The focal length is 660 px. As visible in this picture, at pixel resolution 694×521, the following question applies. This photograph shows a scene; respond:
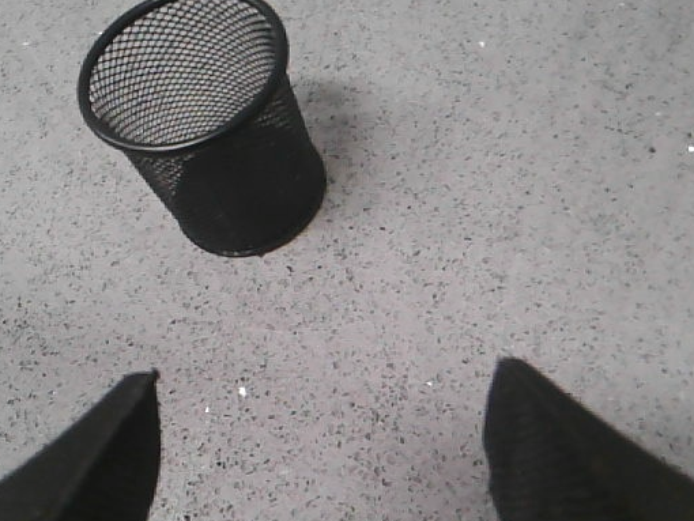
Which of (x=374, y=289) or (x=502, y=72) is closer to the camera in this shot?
(x=374, y=289)

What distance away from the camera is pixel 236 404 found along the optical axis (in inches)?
11.78

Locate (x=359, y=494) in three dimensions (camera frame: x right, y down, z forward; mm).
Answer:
(5, 94, 274)

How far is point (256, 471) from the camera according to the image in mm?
284

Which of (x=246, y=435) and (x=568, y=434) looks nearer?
(x=568, y=434)

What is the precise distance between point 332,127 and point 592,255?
0.15 m

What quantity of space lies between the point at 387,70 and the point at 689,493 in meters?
0.33

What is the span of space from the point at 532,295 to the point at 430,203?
0.07 m

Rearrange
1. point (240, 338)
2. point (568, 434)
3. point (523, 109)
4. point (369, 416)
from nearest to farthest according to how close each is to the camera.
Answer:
point (568, 434), point (369, 416), point (240, 338), point (523, 109)

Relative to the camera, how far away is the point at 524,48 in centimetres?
36.7

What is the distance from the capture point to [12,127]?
40.5 centimetres

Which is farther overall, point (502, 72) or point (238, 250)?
point (502, 72)

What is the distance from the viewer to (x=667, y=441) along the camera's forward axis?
0.26 metres

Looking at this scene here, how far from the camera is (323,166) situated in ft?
1.14

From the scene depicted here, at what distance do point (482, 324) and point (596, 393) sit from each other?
5.3 cm

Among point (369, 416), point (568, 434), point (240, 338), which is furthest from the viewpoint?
point (240, 338)

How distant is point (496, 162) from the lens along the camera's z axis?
0.34 meters

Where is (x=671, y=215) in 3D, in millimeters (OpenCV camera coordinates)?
(146, -20, 307)

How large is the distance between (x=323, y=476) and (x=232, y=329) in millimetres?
81

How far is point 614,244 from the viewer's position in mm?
305

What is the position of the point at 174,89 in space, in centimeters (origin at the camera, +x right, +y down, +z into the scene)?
(-8.5, -8.4, 32.3)

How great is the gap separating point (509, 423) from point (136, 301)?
0.26 meters

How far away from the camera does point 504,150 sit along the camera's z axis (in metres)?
0.34
